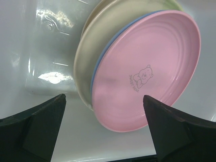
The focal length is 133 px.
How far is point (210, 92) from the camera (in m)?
0.270
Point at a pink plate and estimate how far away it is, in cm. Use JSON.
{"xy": [148, 67], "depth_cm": 21.3}
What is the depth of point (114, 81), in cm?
18.8
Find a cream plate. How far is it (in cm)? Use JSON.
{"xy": [88, 47], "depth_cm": 16.8}
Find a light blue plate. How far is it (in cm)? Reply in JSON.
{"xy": [96, 67], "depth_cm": 15.3}
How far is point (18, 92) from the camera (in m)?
0.230
